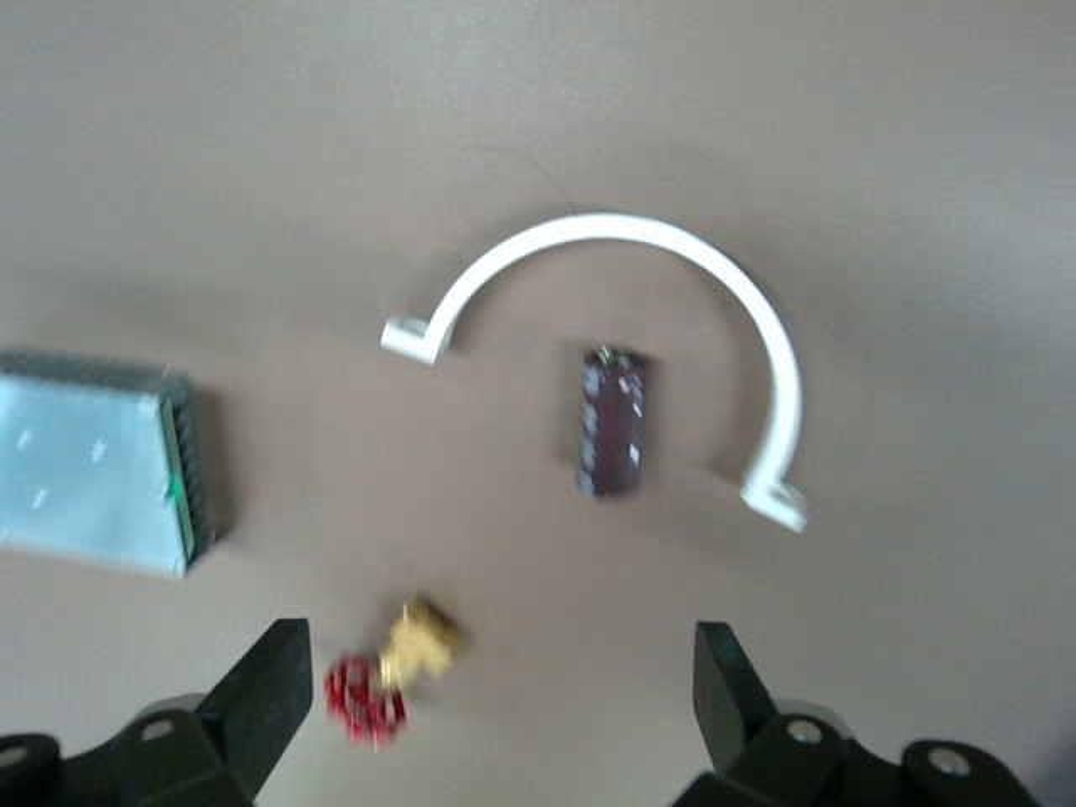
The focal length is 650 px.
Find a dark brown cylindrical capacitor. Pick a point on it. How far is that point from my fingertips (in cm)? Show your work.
Where the fingertips would meet: at (502, 657), depth: about 16.4 cm
Dark brown cylindrical capacitor: at (614, 370), depth: about 27.2 cm
Ahead = object depth - fingertip depth = 27.2 - 16.4 = 10.8 cm
Right of the fingertips: about 4.0 cm
Down from the fingertips: about -7.9 cm
Straight-line distance = sqrt(ahead^2 + right^2 + down^2) = sqrt(10.8^2 + 4.0^2 + (-7.9)^2) = 14.0 cm
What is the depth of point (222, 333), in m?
0.32
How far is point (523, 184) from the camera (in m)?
0.27
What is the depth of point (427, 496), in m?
0.34
